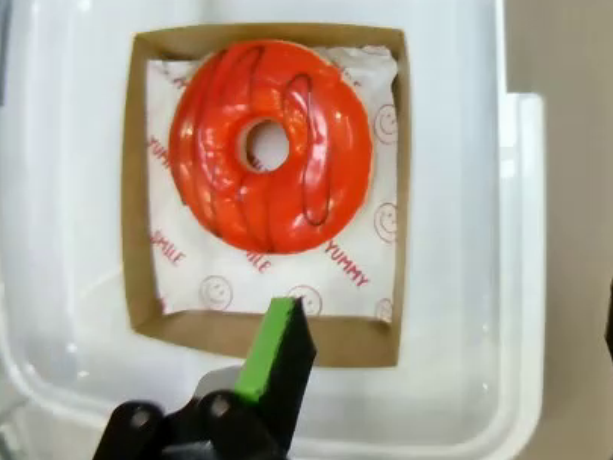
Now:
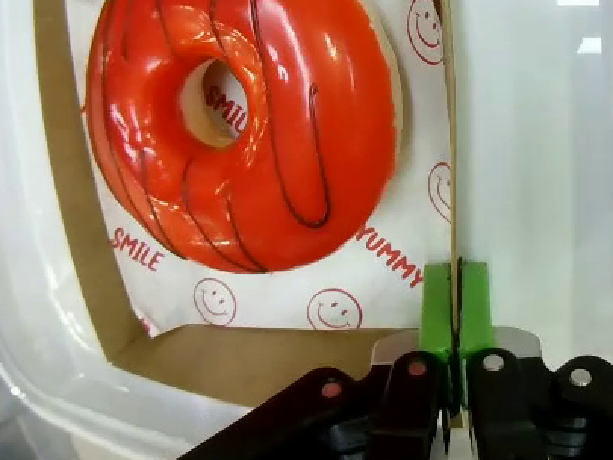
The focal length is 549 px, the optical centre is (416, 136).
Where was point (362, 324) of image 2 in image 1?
[321, 312]
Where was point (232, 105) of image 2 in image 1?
[254, 158]
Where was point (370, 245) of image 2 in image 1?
[333, 256]
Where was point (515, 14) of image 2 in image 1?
[427, 119]
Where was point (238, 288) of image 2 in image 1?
[236, 282]
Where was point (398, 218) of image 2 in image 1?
[353, 238]
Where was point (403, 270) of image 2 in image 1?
[353, 274]
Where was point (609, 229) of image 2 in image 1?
[481, 246]
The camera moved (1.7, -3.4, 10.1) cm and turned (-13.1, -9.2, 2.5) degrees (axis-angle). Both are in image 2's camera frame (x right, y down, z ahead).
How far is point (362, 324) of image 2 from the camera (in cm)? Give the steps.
Same point in image 1: (321, 312)
Lens distortion: too large to triangulate
Depth by eye: about 16.7 cm
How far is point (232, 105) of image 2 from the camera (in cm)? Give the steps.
Same point in image 1: (254, 158)
Lens distortion: too large to triangulate
Depth by eye: about 14.3 cm
